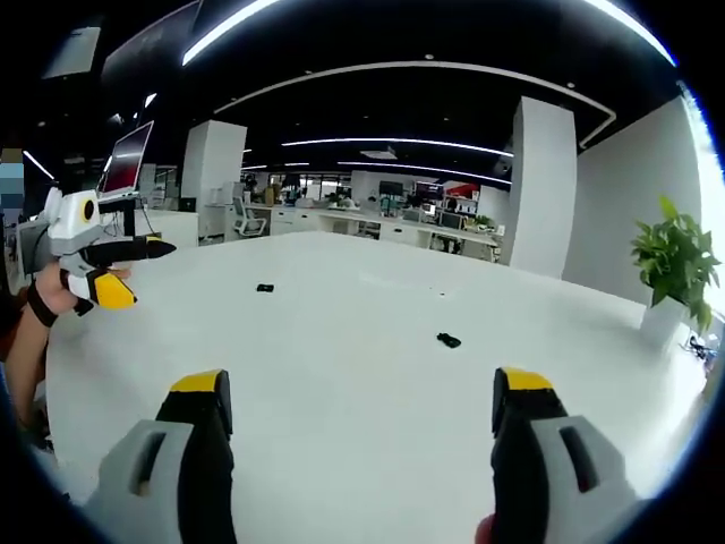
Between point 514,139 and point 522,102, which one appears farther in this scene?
point 514,139

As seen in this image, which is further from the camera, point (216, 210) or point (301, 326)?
point (216, 210)

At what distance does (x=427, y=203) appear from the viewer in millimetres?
4160

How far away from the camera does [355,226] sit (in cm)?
321.4

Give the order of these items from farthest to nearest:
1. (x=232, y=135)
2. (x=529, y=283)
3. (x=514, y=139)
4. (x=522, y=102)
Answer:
1. (x=232, y=135)
2. (x=514, y=139)
3. (x=522, y=102)
4. (x=529, y=283)

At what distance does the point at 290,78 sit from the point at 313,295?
3.506 metres

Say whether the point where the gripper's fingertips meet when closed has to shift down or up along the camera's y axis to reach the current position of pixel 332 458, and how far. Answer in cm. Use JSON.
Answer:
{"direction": "down", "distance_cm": 6.7}

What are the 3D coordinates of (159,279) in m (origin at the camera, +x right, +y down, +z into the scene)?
(-0.406, 0.012, 0.357)

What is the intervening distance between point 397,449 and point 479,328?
247mm

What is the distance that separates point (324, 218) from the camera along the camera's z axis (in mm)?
2816

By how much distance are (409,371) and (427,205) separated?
4205mm

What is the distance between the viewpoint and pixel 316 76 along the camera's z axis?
228.7cm

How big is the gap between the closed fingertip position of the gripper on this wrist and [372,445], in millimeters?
66

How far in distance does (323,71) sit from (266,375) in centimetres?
334.9

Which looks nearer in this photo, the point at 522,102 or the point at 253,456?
the point at 253,456

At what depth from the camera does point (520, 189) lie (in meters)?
1.845

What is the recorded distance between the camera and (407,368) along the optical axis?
0.744 feet

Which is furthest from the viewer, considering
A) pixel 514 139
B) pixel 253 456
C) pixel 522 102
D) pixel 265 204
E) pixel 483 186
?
pixel 483 186

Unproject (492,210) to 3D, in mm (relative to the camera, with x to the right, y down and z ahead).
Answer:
(2792, -1342, 4389)

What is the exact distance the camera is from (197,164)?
3538mm

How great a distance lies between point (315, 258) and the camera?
2.033ft

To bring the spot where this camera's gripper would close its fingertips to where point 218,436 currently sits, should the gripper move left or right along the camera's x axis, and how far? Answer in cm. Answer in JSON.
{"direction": "left", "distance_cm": 6.0}

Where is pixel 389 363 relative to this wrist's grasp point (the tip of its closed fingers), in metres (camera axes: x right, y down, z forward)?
(0.019, 0.038, 0.108)

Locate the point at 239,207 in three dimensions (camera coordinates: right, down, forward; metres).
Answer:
(-1.775, -0.967, 3.116)

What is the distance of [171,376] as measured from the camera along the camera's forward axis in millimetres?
155

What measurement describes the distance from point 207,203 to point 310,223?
259.9 cm

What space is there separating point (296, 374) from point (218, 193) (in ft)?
15.161
